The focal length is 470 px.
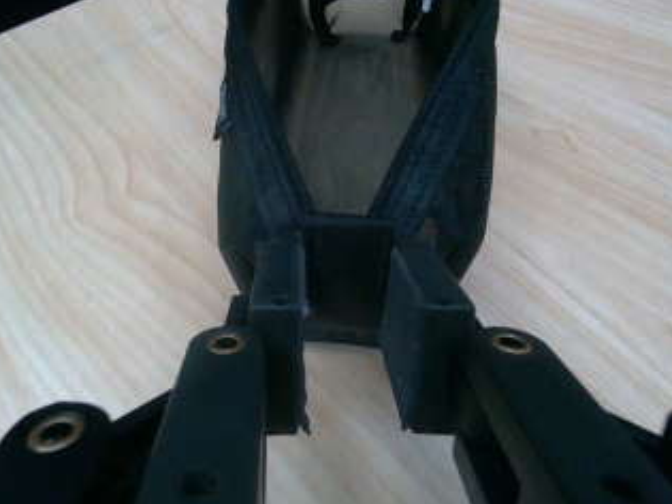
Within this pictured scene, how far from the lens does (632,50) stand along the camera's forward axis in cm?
26.1

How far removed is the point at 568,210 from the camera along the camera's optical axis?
19.7 centimetres

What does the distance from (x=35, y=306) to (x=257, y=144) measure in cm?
12.6

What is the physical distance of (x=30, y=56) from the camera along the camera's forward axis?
0.276 metres

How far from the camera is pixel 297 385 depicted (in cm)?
7.7

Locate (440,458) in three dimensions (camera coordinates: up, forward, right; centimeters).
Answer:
(-6.2, 14.1, 3.1)

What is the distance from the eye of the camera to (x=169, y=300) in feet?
0.568

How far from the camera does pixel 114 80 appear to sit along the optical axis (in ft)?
0.845

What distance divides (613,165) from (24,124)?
0.292m

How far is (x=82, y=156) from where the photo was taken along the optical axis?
0.724ft

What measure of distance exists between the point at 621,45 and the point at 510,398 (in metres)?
0.273

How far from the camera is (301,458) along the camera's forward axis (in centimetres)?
14.1

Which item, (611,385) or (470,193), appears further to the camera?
(611,385)

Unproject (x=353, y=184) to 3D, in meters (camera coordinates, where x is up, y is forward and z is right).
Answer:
(0.030, 0.207, 0.007)

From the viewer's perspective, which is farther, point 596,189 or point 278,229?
point 596,189

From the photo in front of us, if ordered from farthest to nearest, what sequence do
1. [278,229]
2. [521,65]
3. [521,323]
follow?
[521,65], [521,323], [278,229]

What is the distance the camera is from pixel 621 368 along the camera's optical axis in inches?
6.23

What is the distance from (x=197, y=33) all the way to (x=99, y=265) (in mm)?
176

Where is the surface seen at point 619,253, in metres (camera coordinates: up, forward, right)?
(0.000, 0.185, 0.107)

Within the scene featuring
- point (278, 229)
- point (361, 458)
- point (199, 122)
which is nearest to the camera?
point (278, 229)

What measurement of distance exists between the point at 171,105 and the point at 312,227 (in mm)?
184

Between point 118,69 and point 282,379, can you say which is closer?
point 282,379

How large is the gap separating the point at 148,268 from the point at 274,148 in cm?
10.2
